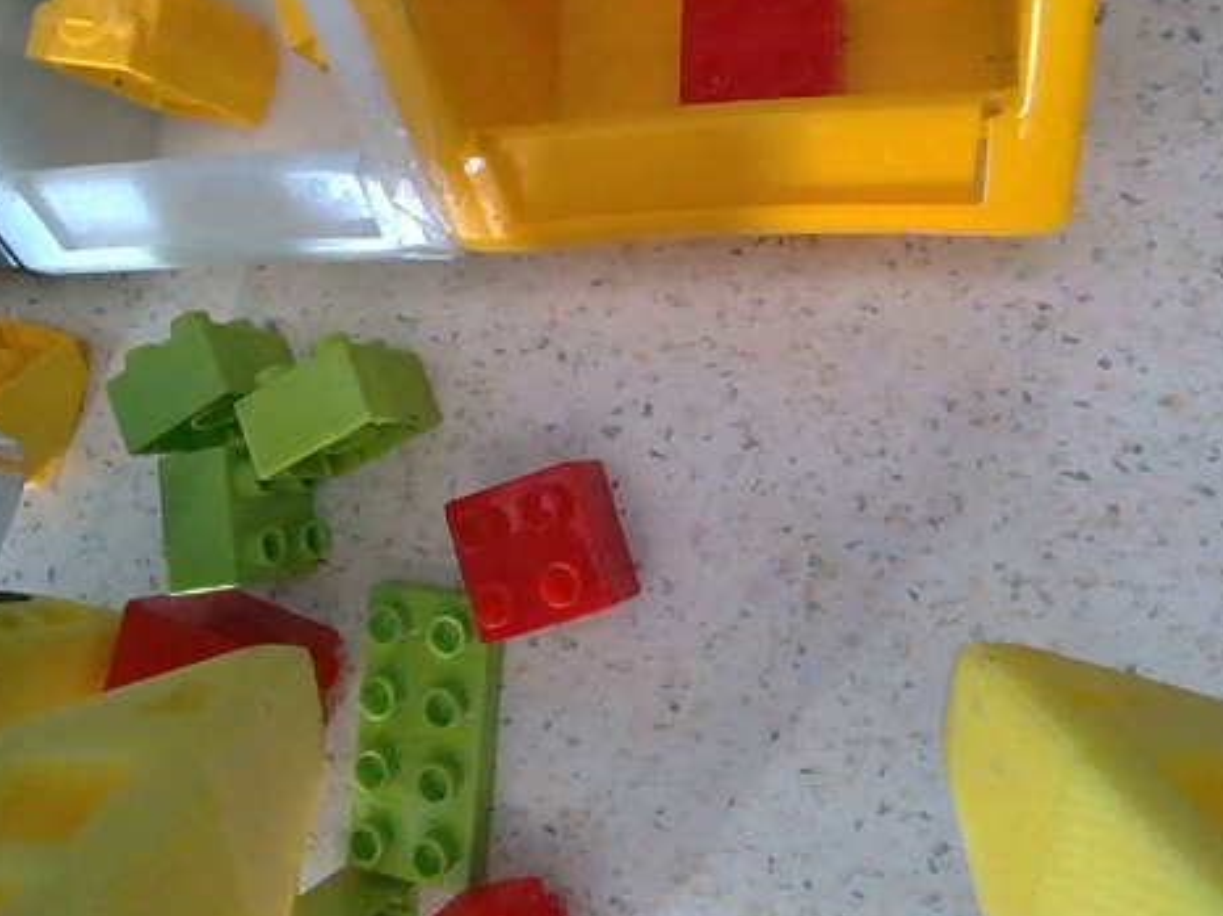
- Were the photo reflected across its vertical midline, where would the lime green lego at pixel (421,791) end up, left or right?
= right
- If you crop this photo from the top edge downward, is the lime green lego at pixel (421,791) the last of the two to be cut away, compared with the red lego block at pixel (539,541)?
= yes
